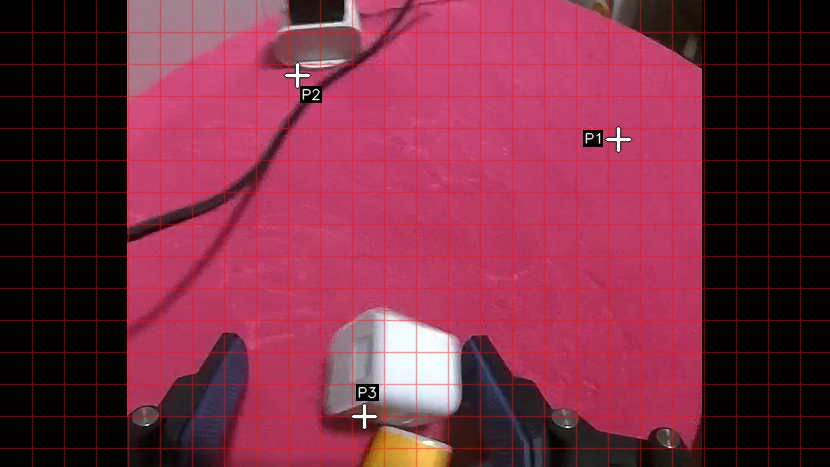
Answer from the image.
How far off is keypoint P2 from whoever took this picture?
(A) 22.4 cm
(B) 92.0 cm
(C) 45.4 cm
A
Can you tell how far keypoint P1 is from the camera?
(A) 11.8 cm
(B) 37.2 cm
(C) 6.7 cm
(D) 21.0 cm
D
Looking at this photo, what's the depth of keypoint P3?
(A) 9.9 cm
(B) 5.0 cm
A
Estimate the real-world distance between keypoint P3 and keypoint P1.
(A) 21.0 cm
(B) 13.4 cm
A
